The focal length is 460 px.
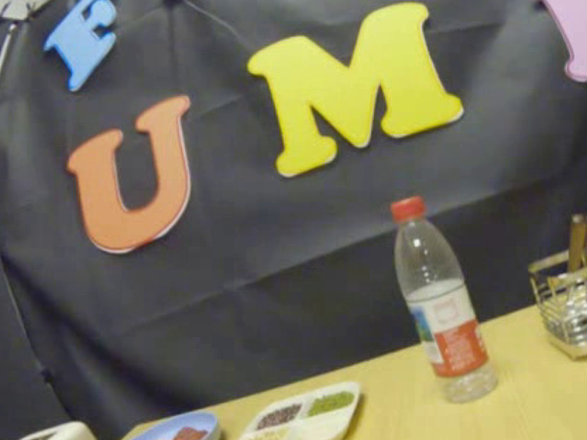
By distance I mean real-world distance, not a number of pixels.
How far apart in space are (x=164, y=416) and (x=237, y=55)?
84.8 centimetres

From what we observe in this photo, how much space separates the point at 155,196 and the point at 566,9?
2.999ft

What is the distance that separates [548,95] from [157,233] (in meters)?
0.816

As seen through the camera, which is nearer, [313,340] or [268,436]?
[268,436]

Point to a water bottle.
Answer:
(442,303)

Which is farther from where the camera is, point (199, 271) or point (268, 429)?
point (199, 271)

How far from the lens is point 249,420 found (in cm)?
61.1

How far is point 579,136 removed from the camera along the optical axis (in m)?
0.718

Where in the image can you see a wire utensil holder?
(579,303)

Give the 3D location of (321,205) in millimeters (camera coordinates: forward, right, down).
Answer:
(839, 50, -30)

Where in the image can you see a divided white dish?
[298, 420]

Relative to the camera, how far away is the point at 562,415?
0.961 feet

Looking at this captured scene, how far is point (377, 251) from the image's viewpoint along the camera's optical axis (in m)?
0.812

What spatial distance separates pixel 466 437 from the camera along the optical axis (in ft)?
1.089

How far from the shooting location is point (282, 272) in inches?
33.32

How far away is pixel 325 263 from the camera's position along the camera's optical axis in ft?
2.726

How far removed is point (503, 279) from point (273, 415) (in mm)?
499

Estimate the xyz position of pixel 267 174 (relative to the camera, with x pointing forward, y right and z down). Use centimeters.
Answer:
(86.5, -5.4, -9.7)

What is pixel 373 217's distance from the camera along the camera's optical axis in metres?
0.816

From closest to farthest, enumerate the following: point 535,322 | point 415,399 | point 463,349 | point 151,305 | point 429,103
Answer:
point 463,349, point 415,399, point 535,322, point 429,103, point 151,305
